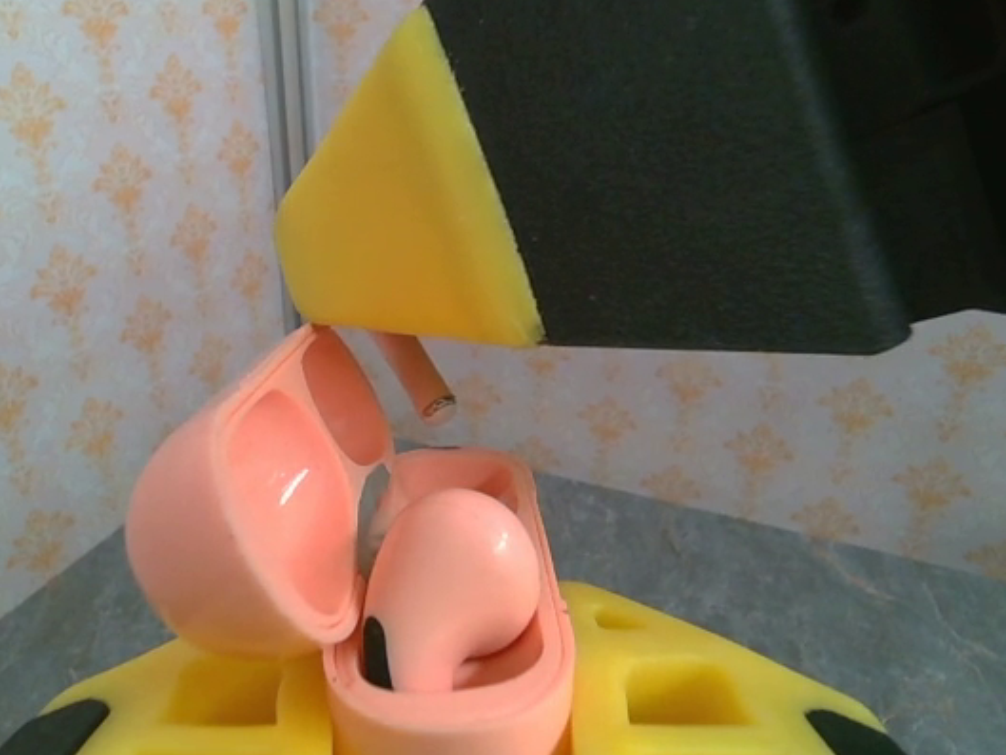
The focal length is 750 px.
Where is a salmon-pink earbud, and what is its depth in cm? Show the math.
Position in the image: (455, 582)
Endpoints: (367, 590), (539, 590)
Apparent size = 539 - 367 = 172 px
Real size: about 1.5 cm
Depth = focal length * real size / apparent size = 750 * 1.5 / 172 = 6.5 cm
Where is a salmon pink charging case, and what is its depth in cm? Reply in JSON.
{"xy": [244, 514], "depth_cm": 5.4}
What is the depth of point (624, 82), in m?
0.065
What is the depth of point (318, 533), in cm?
7.0
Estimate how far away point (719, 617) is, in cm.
54.9
